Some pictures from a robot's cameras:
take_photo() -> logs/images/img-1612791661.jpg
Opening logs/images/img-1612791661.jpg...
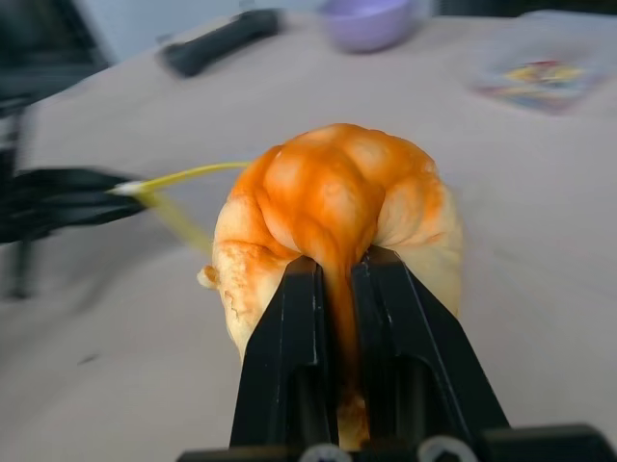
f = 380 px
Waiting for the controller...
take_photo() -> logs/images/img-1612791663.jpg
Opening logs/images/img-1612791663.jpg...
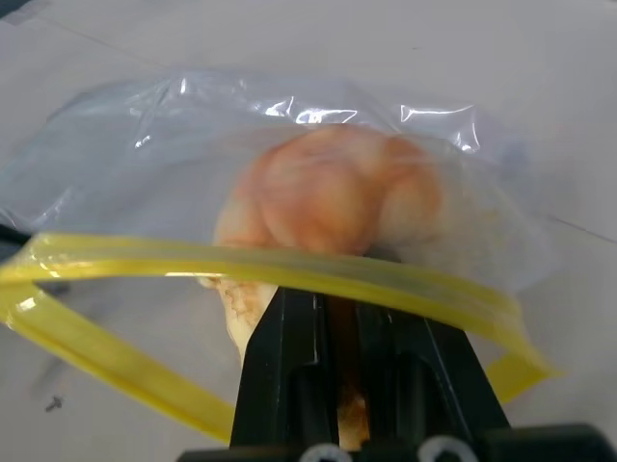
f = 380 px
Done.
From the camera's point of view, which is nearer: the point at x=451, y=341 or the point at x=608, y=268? The point at x=451, y=341
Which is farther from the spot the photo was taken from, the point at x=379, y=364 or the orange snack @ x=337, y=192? The orange snack @ x=337, y=192
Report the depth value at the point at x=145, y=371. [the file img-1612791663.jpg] 3.6 inches
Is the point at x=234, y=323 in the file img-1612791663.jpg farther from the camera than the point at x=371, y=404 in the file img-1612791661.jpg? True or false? True
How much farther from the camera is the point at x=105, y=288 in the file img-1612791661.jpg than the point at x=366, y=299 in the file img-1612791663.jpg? 7.7 inches
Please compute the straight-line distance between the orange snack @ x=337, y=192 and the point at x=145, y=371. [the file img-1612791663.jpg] 2.5 inches
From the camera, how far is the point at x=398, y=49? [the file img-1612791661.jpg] 18.6 inches
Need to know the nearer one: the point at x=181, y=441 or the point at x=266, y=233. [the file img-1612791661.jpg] The point at x=266, y=233
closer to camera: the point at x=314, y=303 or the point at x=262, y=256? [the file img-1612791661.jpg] The point at x=314, y=303
